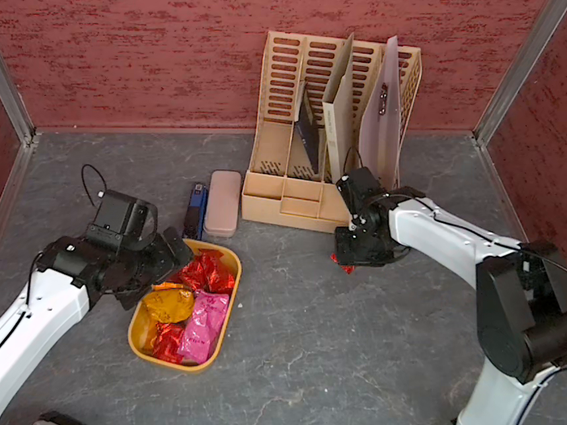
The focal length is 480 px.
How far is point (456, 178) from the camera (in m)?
1.151
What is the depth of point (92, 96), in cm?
118.8
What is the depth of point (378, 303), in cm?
94.4
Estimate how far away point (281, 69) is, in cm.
112.3
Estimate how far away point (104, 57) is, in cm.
110.2
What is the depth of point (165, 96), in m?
1.190
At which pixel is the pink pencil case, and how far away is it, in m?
(224, 196), 1.080 m
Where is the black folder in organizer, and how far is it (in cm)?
(309, 129), 104.0 cm
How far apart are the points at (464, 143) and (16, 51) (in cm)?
111.3
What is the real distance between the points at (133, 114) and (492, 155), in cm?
94.4
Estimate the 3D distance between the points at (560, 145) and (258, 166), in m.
0.643
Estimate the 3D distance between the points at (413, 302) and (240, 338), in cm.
35.4
